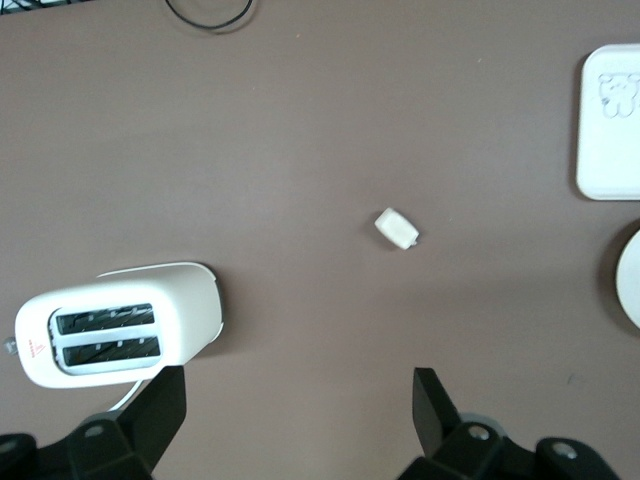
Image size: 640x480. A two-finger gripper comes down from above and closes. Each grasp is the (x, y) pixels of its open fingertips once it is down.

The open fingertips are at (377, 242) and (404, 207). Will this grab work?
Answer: Yes

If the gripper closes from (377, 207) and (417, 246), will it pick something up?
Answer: Yes

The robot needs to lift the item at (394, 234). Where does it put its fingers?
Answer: [[383, 242], [408, 215]]

